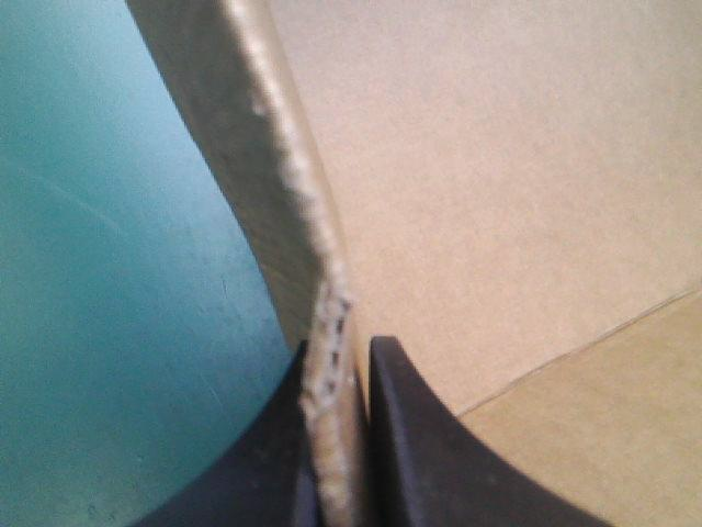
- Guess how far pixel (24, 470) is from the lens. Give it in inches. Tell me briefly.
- 10.2 inches from the camera.
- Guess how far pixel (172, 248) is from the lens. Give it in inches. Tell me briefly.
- 11.4 inches from the camera.
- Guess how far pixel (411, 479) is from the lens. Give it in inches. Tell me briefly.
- 2.7 inches from the camera.
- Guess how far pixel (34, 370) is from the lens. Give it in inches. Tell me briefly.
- 10.7 inches from the camera.
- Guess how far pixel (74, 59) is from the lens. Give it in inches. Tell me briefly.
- 12.5 inches from the camera.
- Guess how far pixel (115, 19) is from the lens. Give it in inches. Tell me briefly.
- 12.9 inches from the camera.
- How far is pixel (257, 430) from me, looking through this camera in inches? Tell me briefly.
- The depth is 3.2 inches.
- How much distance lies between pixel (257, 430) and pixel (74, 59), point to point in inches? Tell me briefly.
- Somewhere around 12.1 inches.
